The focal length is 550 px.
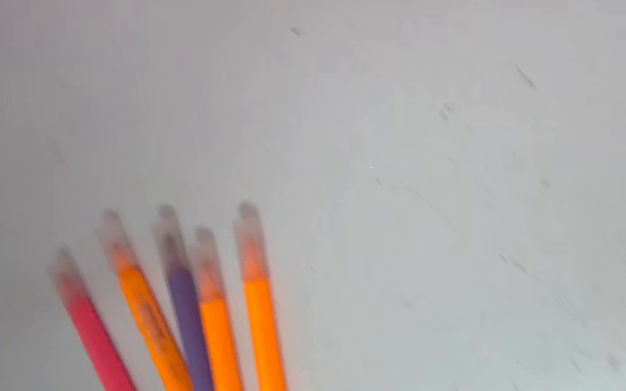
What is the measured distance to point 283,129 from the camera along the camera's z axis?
348 mm

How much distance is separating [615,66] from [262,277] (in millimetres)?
242

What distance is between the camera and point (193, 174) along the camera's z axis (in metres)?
0.397

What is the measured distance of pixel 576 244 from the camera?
25.6 centimetres

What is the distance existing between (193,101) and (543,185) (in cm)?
23.9

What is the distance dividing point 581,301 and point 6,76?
0.476 m

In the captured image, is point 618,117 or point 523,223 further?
point 523,223

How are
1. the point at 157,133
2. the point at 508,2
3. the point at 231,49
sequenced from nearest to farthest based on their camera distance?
the point at 508,2, the point at 231,49, the point at 157,133

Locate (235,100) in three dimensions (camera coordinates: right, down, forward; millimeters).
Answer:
(-48, -60, 367)

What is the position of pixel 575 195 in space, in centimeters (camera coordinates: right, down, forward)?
(13.0, 0.1, 25.3)

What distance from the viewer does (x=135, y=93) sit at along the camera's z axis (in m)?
0.418

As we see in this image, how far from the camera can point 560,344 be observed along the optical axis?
269 millimetres

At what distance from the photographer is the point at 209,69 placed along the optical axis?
1.234ft

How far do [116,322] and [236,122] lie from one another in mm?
186

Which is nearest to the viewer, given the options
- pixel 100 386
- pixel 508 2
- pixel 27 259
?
pixel 508 2

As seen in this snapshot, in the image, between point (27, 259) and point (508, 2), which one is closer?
point (508, 2)

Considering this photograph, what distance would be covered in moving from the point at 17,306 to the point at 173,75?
0.258 m

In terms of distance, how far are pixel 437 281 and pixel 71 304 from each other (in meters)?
0.302

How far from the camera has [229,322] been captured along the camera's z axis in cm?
39.5

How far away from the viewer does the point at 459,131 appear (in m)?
0.282

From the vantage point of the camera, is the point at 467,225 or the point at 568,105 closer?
the point at 568,105

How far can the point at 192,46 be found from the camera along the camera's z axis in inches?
15.02

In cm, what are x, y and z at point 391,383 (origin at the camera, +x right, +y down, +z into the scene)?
(4.9, 10.0, 33.1)
